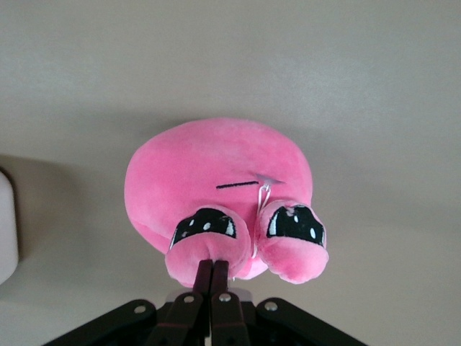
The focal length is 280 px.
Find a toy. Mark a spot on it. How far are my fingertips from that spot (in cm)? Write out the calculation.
Where the fingertips would meet: at (213, 275), depth ≈ 16.4 cm
Toy: at (218, 187), depth ≈ 23.4 cm
Forward = object depth − fingertip depth = 23.4 − 16.4 = 7.0 cm
Right of the fingertips ≈ -0.1 cm
Down from the fingertips ≈ -4.8 cm
Total distance = √(forward² + right² + down²) = √(7.0² + (-0.1)² + (-4.8)²) = 8.5 cm
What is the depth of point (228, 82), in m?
0.362
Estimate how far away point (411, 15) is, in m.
0.325
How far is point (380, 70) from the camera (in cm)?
34.2
